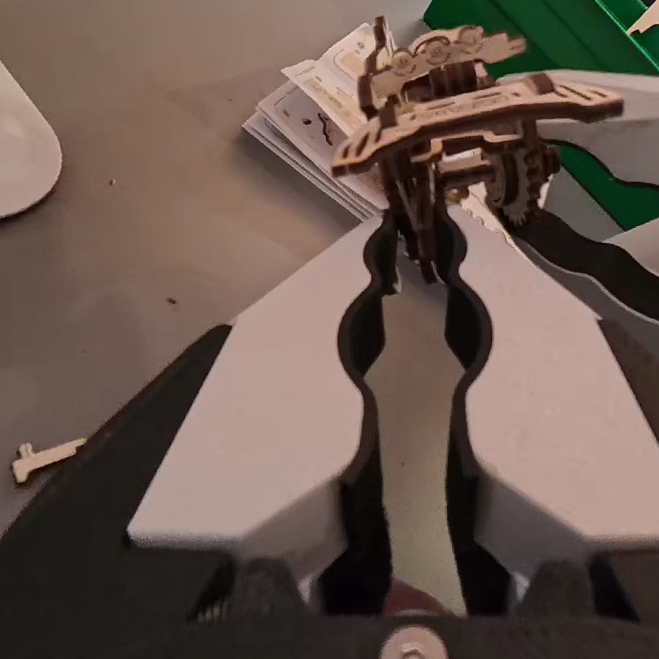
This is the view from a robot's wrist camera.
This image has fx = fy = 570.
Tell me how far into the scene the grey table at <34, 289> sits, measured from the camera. About 17.5 cm
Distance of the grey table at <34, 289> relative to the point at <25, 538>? About 11.9 cm
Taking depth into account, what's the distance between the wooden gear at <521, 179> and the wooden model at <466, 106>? About 4.2 cm
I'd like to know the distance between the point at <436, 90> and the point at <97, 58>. About 16.2 cm
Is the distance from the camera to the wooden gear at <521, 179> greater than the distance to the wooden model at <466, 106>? Yes
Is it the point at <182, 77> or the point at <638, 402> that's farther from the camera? The point at <182, 77>
